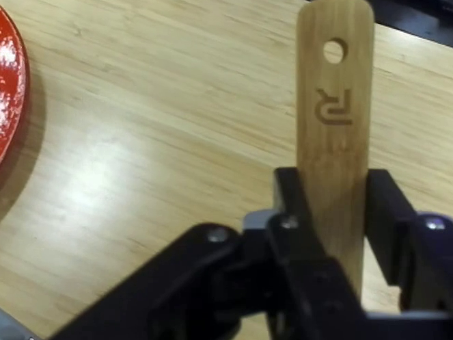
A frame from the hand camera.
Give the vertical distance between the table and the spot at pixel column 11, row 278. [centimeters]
0.0
